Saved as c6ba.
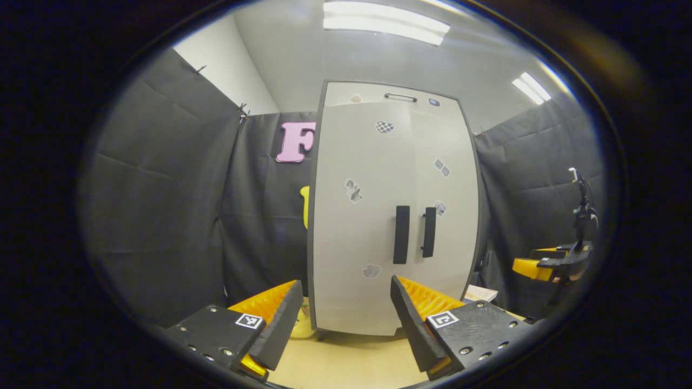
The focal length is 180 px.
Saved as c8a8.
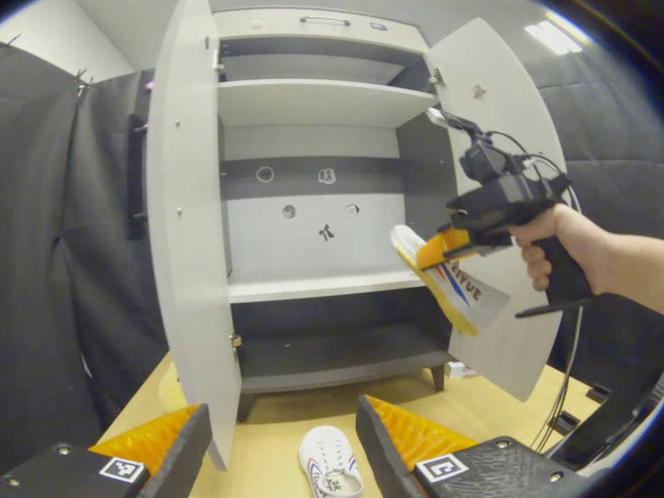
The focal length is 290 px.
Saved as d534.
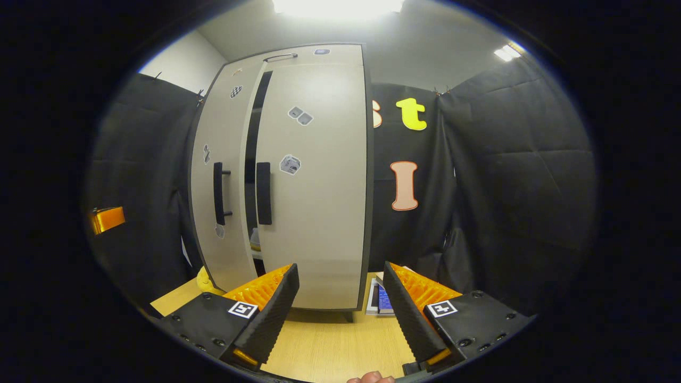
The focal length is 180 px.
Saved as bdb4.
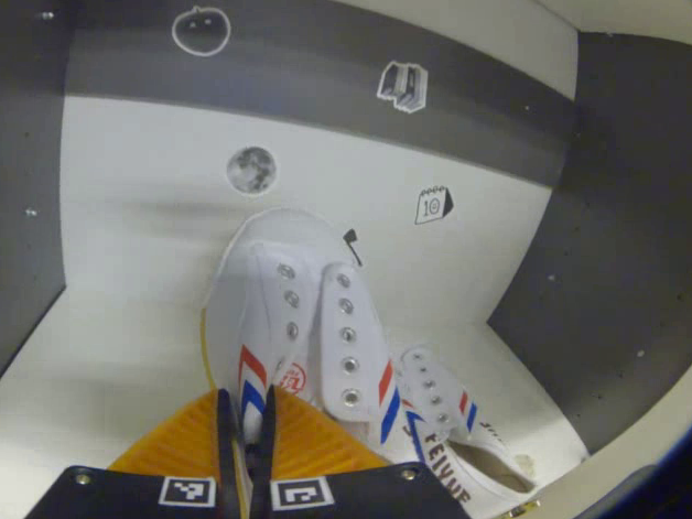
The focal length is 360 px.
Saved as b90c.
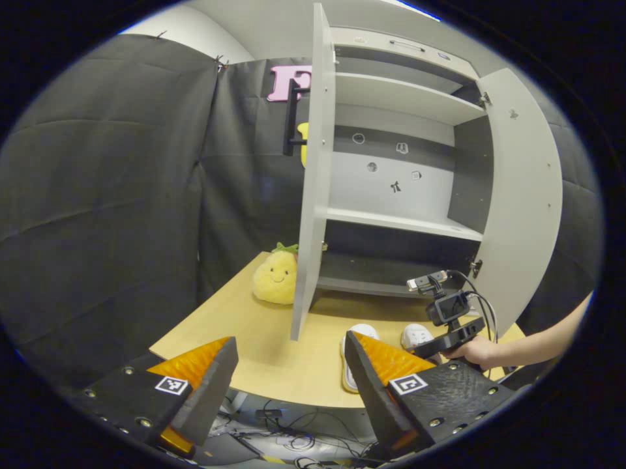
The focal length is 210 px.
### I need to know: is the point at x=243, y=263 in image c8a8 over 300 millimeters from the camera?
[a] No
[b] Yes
b

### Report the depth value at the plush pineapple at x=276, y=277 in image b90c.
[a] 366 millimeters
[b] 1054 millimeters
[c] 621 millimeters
c

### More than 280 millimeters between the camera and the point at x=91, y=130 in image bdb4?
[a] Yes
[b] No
b

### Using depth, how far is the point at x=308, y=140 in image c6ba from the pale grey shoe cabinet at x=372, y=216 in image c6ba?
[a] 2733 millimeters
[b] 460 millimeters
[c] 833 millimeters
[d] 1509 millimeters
c

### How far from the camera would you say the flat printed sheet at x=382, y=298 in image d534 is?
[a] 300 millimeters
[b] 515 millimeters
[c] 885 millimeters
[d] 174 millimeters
b

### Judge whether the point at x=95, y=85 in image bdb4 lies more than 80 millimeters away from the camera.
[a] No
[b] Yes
b

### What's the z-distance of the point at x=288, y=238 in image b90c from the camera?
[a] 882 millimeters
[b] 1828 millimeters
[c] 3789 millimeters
a

